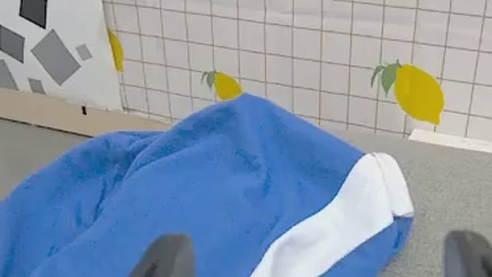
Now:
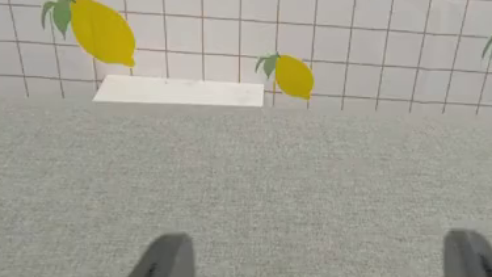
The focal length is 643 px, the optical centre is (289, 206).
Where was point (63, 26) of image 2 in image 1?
[387, 86]
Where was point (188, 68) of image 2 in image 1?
[486, 131]
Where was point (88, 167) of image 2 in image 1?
[457, 186]
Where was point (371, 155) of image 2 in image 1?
out of view
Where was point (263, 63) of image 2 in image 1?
out of view
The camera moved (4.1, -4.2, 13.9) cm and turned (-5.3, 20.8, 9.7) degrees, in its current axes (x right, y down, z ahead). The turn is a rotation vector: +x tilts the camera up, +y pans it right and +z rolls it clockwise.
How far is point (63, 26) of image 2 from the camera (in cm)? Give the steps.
Match in image 1: (387, 86)
Lens distortion: small
Without the rotation = (387, 86) rotated by (5.3, -20.8, -9.7) degrees = (123, 25)
Parallax in x = 123 − 63 = 60 px
Pixels from centre = 123 − 289 = -166 px
Depth = (focal length × move right − pixels from centre × move ahead) ÷ parallax = (643 × 4.1 − (-166) × 13.9) ÷ 60 = (2636.3 − (-2307.4)) ÷ 60 = 4943.7 ÷ 60 = 82.4 cm
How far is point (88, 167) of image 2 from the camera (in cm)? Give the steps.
Match in image 1: (457, 186)
Lens distortion: small
Without the rotation = (457, 186) rotated by (5.3, -20.8, -9.7) degrees = (210, 119)
Parallax in x = 210 − 88 = 122 px
Pixels from centre = 210 − 289 = -79 px
Depth = (focal length × move right − pixels from centre × move ahead) ÷ parallax = (643 × 4.1 − (-79) × 13.9) ÷ 122 = (2636.3 − (-1098.1)) ÷ 122 = 3734.4 ÷ 122 = 30.6 cm
